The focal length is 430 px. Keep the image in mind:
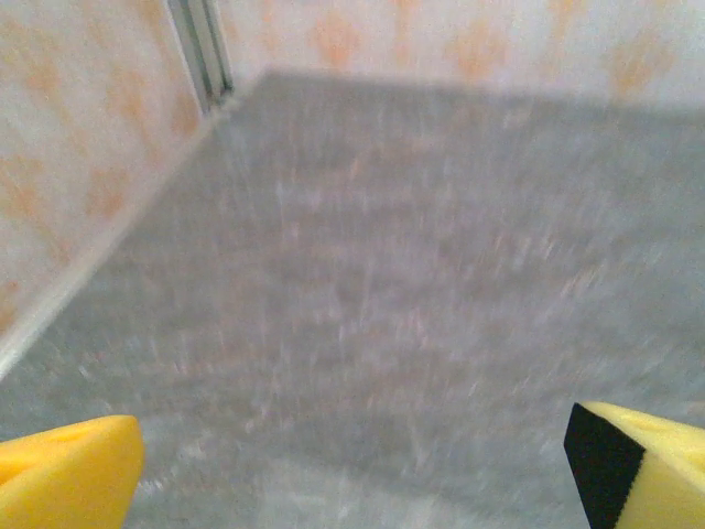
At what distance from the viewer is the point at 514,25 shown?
1.283 feet

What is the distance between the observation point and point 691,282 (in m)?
0.267

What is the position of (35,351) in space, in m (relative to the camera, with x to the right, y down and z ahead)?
(-0.187, 0.051, 0.257)

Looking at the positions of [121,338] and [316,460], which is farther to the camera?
[121,338]

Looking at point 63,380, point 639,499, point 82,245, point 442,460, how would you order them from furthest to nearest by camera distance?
1. point 82,245
2. point 63,380
3. point 442,460
4. point 639,499

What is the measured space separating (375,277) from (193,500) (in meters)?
0.159

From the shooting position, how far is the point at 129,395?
0.771 feet

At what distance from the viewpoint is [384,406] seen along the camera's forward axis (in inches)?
8.83

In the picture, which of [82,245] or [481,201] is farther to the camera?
[82,245]

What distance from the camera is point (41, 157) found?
0.333m

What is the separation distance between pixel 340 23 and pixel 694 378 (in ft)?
1.353

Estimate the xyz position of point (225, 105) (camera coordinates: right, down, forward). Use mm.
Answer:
(-125, -164, 442)

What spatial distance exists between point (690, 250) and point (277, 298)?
273 millimetres

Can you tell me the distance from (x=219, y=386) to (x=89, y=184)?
0.255 m

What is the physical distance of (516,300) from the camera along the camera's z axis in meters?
0.264

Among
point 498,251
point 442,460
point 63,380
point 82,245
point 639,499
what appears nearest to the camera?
point 639,499

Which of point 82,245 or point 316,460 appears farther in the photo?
point 82,245

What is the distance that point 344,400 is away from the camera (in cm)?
22.8

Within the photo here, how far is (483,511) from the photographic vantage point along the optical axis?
190mm

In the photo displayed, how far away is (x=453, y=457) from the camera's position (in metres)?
0.206

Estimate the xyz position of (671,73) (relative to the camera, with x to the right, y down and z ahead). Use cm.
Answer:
(29.0, -17.2, 38.4)

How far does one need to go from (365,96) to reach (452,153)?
126 mm

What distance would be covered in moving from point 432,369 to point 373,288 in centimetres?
6.5
